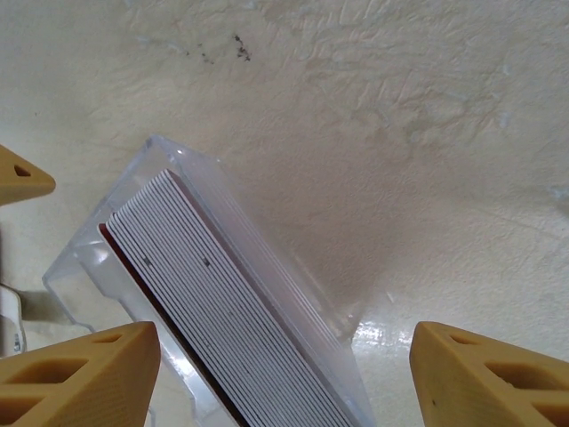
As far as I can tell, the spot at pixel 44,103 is 18.3 cm from the camera.
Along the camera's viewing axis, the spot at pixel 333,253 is 15.1 cm out.
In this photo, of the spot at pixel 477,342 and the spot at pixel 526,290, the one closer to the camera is the spot at pixel 477,342.
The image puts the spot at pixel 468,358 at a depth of 7.1 cm.
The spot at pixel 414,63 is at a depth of 12.6 cm.
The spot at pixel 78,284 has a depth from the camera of 20.5 cm.
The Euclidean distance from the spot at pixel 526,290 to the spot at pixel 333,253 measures 7.4 cm.
